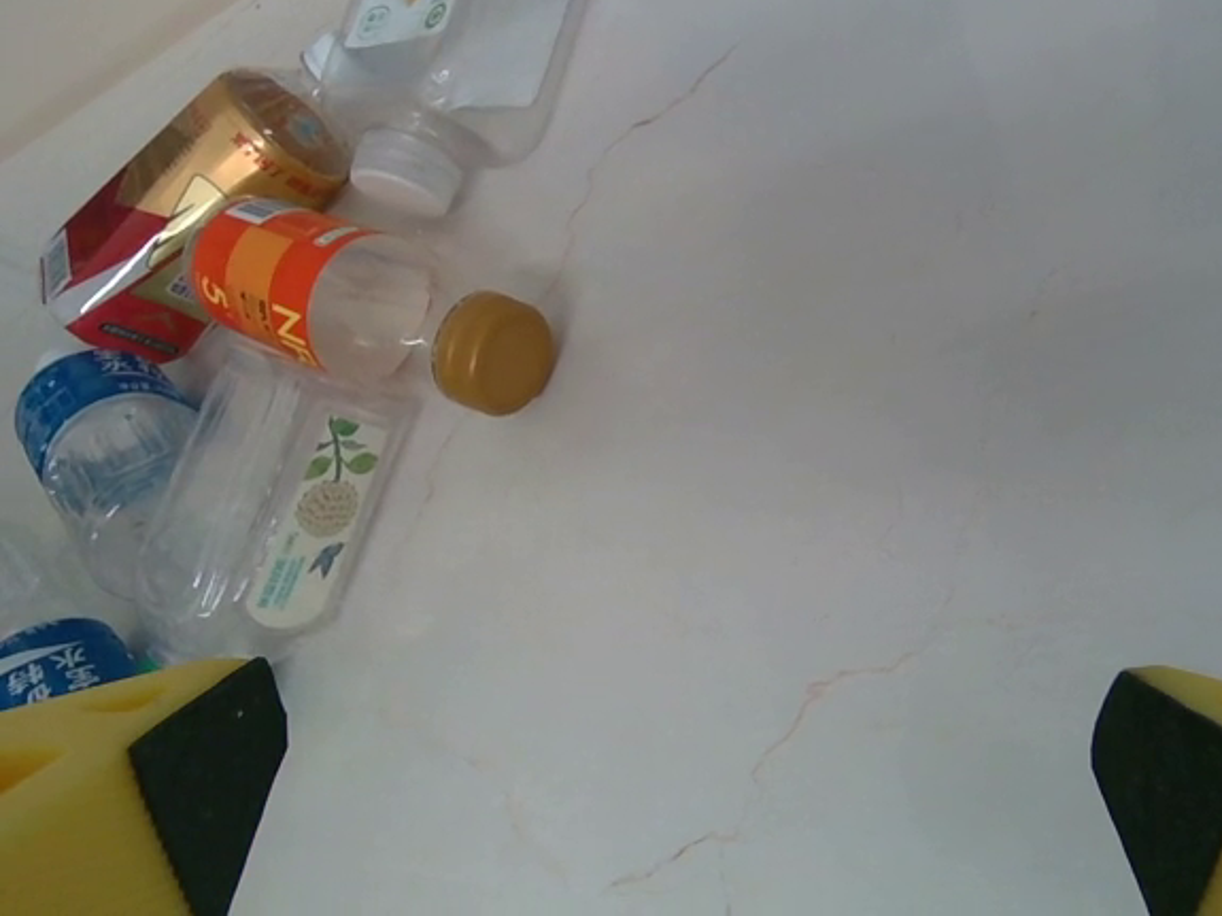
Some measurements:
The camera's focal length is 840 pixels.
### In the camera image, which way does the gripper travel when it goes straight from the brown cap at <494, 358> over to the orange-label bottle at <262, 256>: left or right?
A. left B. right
A

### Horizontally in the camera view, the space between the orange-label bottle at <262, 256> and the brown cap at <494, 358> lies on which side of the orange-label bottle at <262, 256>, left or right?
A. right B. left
A

